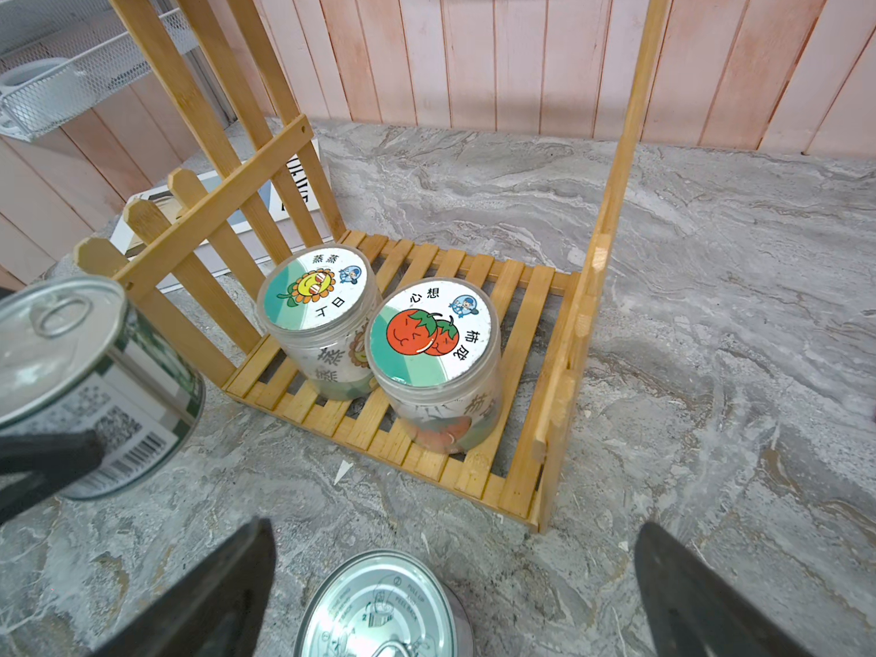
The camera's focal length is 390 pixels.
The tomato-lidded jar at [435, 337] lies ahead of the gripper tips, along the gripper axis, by 5.6 inches.
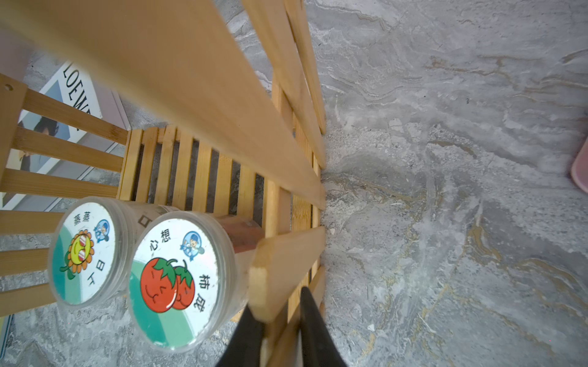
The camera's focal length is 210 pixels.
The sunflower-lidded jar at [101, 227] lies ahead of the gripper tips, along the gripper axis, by 2.7 inches.
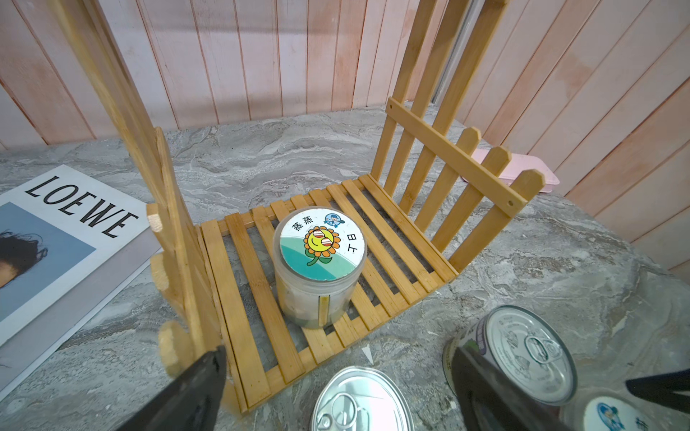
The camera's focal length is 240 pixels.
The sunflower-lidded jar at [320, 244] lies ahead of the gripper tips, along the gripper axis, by 4.4 inches.
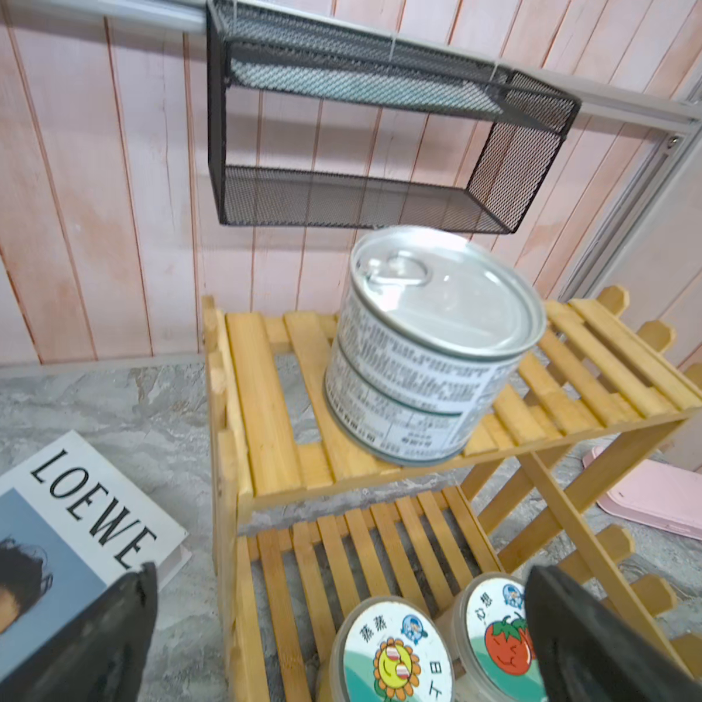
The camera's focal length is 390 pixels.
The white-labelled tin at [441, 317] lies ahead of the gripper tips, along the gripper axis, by 2.3 inches.
